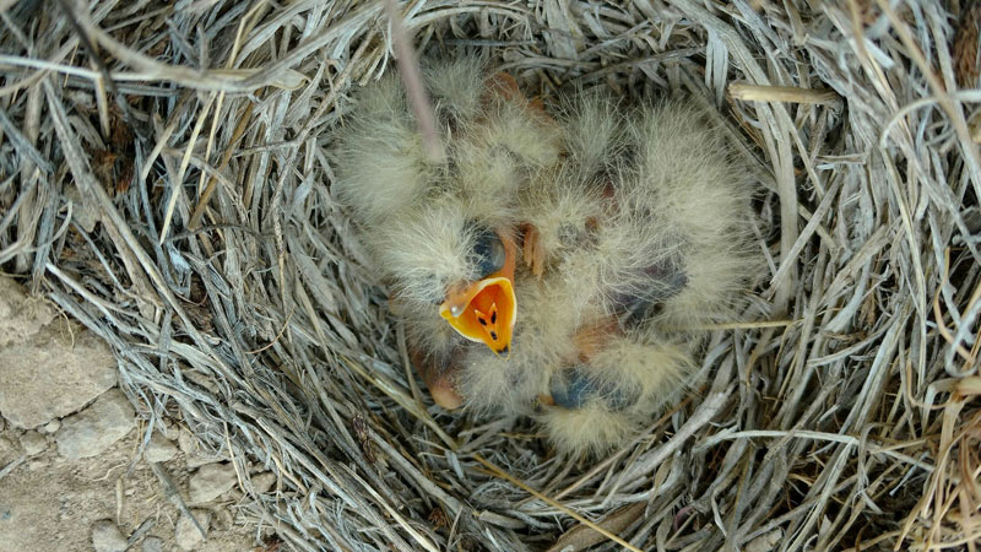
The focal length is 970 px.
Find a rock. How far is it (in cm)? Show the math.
Location: (96, 426)
Opposite edges: (59, 452), (129, 404)
Apparent size = √((129 − 59)² + (452 − 404)²) = 85 px
Actual size ≈ 1.3 cm
Depth = focal length × actual size / apparent size = 970 × 1.3 / 85 = 14.8 cm
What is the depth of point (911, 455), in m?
0.15
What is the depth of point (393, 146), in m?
0.17
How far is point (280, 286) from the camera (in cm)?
16.1
